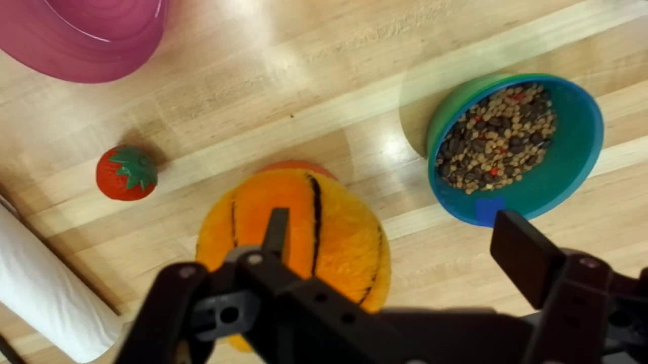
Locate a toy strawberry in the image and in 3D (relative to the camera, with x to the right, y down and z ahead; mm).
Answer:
(126,172), at (-146, -7, 274)

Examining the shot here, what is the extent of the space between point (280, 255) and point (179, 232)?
0.26 meters

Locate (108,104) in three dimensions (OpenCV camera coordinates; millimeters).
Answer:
(-167, -60, 286)

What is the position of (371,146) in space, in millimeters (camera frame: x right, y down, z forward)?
(39, -30, 311)

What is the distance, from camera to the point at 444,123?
0.25 m

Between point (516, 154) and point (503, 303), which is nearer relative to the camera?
point (516, 154)

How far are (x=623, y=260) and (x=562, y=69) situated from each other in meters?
0.24

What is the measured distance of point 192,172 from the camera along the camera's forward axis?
12.56 inches

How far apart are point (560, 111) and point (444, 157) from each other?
0.09 m

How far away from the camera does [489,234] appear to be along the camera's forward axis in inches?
14.31

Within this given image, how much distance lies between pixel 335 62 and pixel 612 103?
8.90 inches

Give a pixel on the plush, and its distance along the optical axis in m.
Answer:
(334,228), 0.194 m

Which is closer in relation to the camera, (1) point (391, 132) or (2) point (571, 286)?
(2) point (571, 286)

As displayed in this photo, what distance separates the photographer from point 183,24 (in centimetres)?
26.0

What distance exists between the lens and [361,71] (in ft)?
0.92

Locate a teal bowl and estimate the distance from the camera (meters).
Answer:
(550,172), 0.292 meters

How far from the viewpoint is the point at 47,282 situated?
1.085 feet

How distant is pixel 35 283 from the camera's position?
0.32 m

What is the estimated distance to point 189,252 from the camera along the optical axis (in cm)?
36.4

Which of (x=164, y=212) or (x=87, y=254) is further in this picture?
(x=87, y=254)
